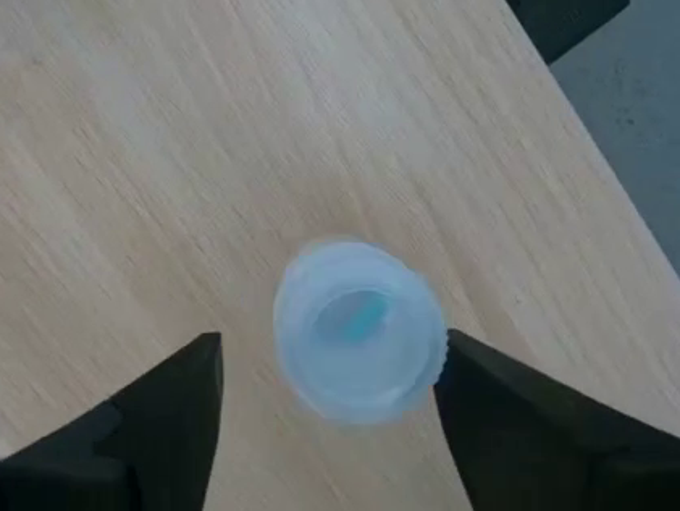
- lens-to-surface at [359, 235] distance (millimeters): 152
- depth of the surface at [367, 26] (millimeters): 146
- relative depth the surface at [499, 278] wrt the surface at [533, 405] (millimeters): 83
- depth separation the surface at [319, 343] to the surface at [465, 52] (millimeters): 56
